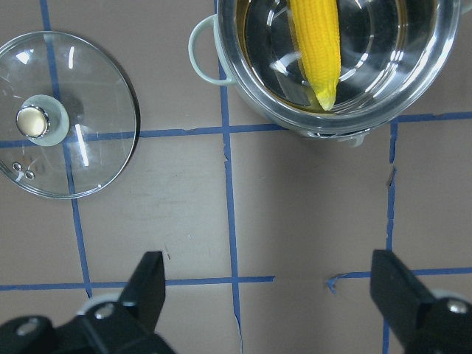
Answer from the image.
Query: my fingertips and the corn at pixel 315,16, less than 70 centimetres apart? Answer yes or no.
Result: yes
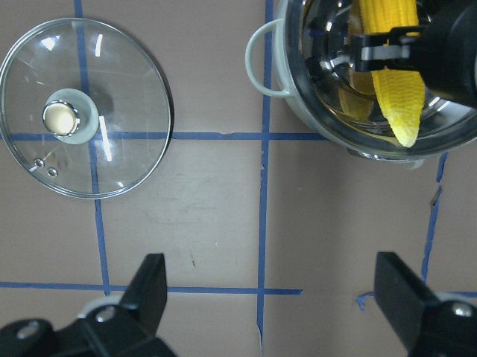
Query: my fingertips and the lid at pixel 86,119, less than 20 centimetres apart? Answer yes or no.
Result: no
